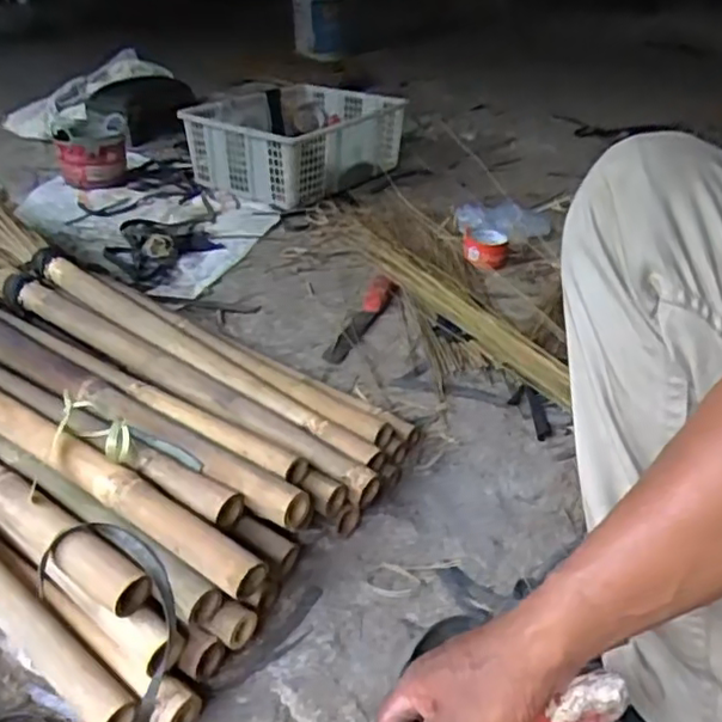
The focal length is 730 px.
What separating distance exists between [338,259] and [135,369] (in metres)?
0.556

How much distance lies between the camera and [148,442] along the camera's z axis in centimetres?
69.4

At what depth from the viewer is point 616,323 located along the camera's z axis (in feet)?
1.585

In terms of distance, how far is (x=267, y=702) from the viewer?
1.941 feet

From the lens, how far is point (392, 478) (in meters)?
0.798

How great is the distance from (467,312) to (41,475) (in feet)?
2.208

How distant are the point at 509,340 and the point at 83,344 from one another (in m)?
0.578

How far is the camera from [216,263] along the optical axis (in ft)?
4.197

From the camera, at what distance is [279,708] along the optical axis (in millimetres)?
588

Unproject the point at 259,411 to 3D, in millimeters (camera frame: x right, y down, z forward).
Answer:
(-108, 54, 786)

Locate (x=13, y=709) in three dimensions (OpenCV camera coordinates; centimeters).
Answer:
(-29.3, 29.4, 61.8)

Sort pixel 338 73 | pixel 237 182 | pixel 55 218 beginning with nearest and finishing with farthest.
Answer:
pixel 55 218
pixel 237 182
pixel 338 73

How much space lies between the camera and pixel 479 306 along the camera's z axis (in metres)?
1.147

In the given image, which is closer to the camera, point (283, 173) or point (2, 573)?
point (2, 573)

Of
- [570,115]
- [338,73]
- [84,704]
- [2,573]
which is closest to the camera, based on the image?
[84,704]

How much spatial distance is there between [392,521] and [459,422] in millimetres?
202

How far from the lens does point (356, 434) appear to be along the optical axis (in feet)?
2.563

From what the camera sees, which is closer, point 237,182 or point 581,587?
point 581,587

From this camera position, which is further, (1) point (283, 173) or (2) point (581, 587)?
(1) point (283, 173)

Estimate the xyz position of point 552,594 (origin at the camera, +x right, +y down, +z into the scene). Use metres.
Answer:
(0.107, 0.130, 0.408)

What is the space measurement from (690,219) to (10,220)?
2.921ft

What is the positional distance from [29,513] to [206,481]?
5.76 inches

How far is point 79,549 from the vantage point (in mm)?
580
